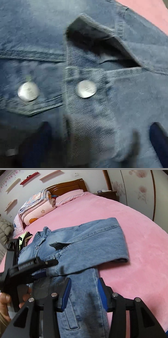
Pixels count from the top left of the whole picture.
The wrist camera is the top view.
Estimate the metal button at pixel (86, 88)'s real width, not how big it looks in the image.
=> 2 cm
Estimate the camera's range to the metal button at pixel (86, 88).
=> 12 cm
